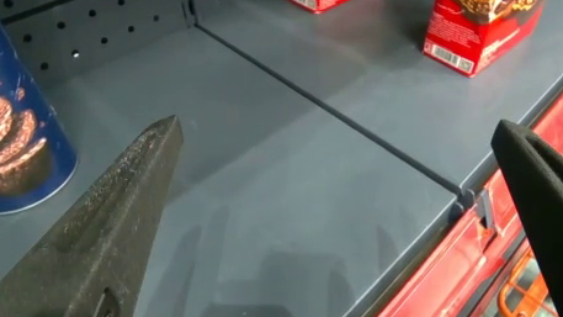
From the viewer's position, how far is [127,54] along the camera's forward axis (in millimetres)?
346

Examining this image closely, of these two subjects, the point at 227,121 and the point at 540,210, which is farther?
the point at 227,121

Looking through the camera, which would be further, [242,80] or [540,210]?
[242,80]

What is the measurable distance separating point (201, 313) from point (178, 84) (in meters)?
0.174

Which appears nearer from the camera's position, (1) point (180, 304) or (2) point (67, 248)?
(2) point (67, 248)

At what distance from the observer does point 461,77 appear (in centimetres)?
30.0

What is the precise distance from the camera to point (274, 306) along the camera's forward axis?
0.195 m

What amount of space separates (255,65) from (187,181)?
0.371ft

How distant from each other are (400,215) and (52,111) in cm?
20.7

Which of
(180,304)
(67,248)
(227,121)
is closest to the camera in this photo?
(67,248)

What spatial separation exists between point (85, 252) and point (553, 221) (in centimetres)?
10.1

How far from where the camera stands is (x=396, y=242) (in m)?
0.217

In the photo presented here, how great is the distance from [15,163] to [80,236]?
6.95 inches

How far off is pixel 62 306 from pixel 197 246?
15.0 centimetres

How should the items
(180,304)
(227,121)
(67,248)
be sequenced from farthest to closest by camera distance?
(227,121) > (180,304) > (67,248)

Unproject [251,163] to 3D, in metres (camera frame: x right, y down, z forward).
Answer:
(-0.018, 0.003, 0.251)

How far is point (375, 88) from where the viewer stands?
0.960 feet

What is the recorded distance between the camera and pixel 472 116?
0.273 meters

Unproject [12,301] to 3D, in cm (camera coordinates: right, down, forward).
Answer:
(-4.5, 2.4, 7.2)

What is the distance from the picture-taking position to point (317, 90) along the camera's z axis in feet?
0.958

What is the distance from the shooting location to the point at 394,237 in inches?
8.58

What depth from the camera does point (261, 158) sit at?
9.98 inches

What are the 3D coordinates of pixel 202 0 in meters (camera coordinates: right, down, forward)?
(-0.068, -0.137, 0.358)
